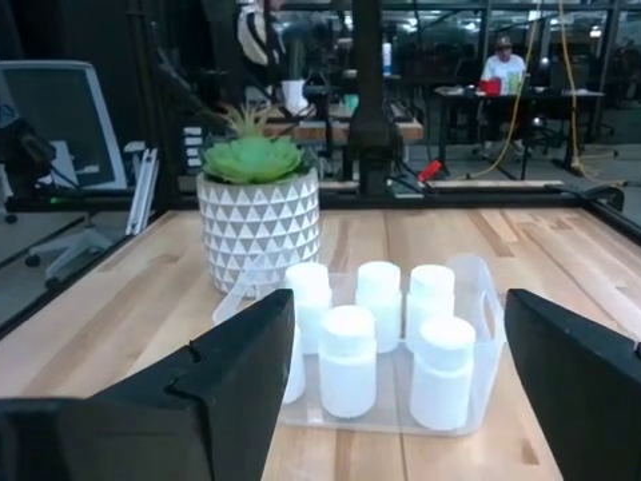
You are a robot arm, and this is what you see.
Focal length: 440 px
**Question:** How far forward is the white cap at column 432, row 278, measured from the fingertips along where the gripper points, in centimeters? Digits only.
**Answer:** 20.5

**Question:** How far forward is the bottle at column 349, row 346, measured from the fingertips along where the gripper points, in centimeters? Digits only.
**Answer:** 12.6

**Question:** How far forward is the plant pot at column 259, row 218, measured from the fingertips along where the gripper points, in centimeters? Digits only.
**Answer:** 32.0

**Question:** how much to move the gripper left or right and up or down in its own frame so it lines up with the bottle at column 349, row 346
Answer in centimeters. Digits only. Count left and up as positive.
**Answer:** 2.3, -9.5

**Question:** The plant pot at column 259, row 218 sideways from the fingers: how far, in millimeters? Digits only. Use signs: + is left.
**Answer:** 121

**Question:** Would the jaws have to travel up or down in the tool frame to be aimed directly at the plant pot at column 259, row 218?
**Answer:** down

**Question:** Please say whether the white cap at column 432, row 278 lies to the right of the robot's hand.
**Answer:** Yes.

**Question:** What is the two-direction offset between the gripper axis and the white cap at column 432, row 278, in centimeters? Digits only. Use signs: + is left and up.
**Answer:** -3.6, -8.8

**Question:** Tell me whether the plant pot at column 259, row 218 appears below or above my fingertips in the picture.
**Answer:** Above.

